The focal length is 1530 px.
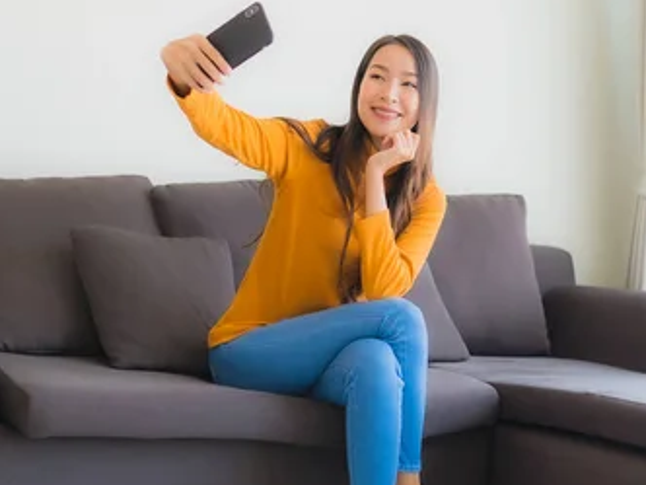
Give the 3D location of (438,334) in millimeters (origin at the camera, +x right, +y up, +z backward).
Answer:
(288, -227, -3786)

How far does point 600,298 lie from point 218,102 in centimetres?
147

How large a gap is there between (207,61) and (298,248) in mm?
537

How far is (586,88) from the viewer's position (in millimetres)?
4615

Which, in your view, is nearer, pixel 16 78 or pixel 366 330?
pixel 366 330

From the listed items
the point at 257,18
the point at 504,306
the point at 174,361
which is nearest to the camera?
the point at 257,18

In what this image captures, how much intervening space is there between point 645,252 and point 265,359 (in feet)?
5.75

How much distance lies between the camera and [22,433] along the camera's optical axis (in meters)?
2.89

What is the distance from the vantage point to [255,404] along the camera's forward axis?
10.0 feet

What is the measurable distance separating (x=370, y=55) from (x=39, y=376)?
96cm

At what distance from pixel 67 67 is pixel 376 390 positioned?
1.47 metres

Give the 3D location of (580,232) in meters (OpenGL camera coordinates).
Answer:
(0.79, 0.03, -4.64)

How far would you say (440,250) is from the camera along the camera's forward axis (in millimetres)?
4007

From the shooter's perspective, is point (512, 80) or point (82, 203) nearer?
point (82, 203)

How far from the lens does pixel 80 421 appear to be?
9.43 feet

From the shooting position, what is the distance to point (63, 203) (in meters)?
3.63

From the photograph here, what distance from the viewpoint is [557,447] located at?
3155 mm

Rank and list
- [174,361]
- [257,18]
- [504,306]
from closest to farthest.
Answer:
[257,18] < [174,361] < [504,306]

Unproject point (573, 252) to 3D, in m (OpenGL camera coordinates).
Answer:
(0.76, -0.03, -4.63)

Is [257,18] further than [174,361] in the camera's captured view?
No

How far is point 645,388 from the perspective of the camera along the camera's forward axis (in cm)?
322

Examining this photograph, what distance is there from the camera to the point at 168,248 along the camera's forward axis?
3.52m

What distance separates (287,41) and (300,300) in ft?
4.00
